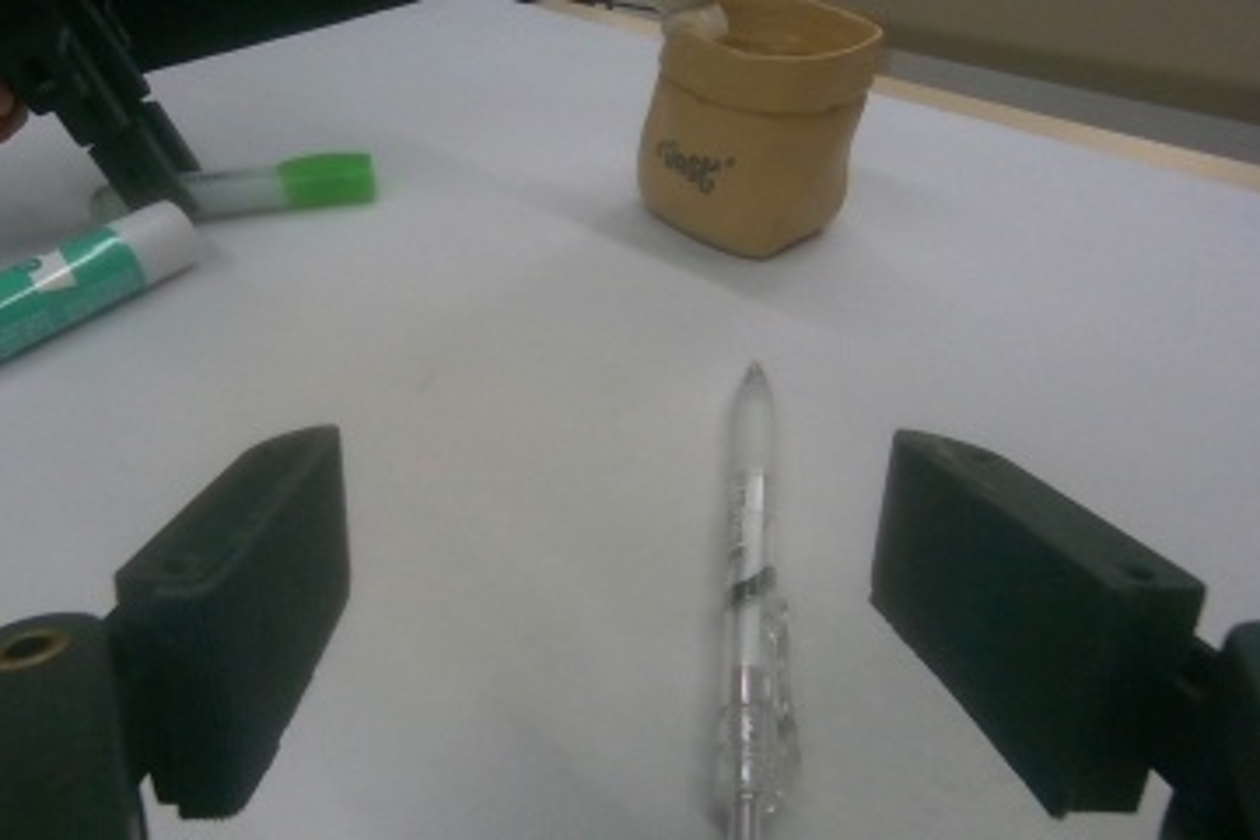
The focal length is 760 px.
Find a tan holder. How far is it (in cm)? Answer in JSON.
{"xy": [754, 120], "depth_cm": 26.9}
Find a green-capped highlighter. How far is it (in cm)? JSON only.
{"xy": [274, 180], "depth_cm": 33.5}
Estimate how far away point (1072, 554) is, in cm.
6.9
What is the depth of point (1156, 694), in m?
0.066
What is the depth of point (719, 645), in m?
0.178
